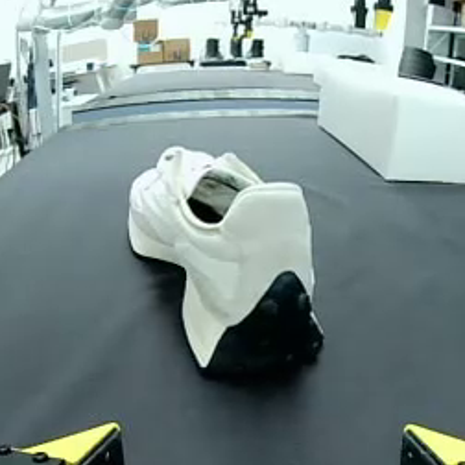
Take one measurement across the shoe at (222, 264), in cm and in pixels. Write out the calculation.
True size ≈ 15.3 cm
Opposite edges: (211, 155), (235, 375)
Size in the image = √((235 − 211)² + (375 − 155)²) = 221 px
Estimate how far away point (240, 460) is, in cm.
20.2
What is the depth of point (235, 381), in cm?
24.8
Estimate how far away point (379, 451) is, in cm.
20.7
